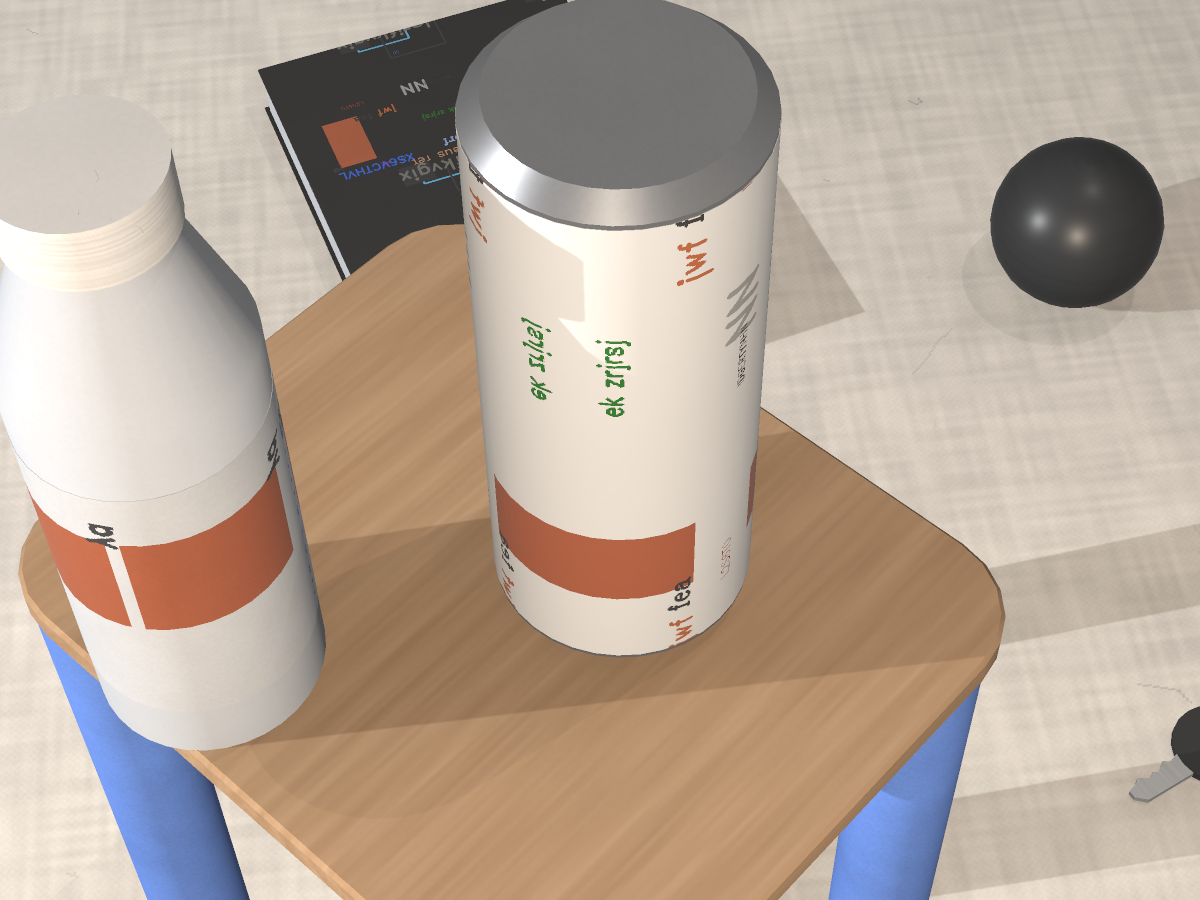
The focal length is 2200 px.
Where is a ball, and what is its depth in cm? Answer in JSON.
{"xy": [1077, 222], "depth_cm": 72.4}
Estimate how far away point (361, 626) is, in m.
0.45
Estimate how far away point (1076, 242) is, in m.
0.73
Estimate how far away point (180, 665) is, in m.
0.41
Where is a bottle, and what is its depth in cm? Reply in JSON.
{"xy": [150, 431], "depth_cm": 35.6}
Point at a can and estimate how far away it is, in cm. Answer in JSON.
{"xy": [619, 312], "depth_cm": 35.8}
